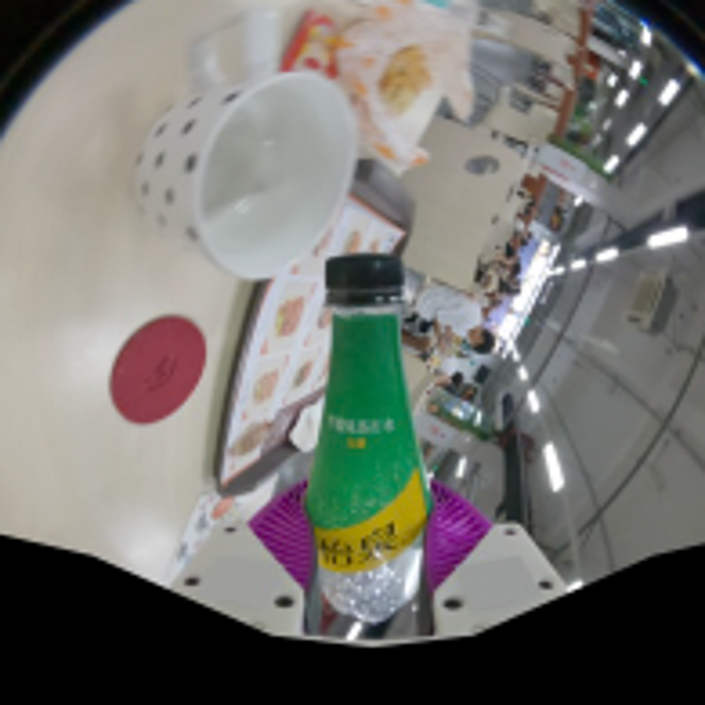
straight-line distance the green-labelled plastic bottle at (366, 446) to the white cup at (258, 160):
15 cm
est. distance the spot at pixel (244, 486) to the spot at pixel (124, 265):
33 cm
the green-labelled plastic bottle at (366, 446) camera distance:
9 cm
